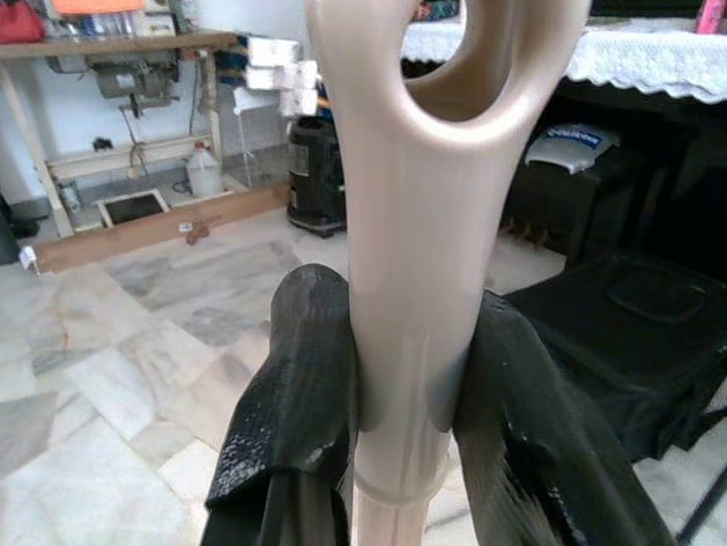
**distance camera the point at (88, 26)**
1540 millimeters

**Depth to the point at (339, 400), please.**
65 millimeters

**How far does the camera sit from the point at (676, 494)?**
861 millimeters

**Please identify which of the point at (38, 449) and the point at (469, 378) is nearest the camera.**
The point at (469, 378)

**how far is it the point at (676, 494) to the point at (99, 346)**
1342 millimeters

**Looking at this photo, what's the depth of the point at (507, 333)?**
77 millimeters

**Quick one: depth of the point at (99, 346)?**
1231 millimeters

